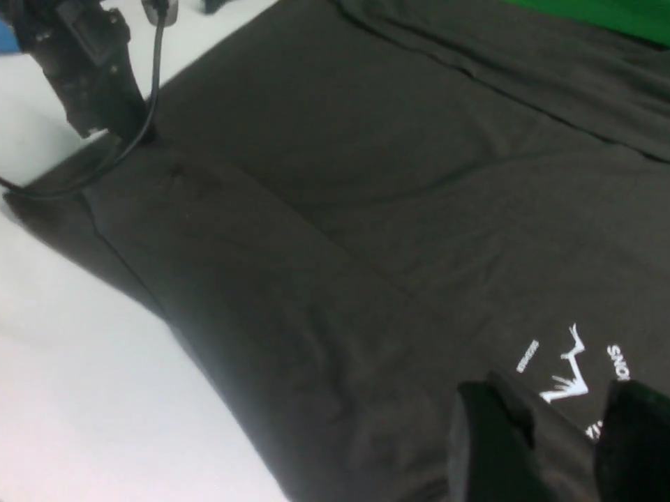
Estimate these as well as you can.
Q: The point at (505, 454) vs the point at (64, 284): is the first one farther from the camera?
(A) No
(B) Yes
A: A
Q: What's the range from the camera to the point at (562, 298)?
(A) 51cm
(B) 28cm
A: A
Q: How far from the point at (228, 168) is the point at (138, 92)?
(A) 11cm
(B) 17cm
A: A
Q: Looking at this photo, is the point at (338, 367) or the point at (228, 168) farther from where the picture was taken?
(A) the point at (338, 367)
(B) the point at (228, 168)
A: B
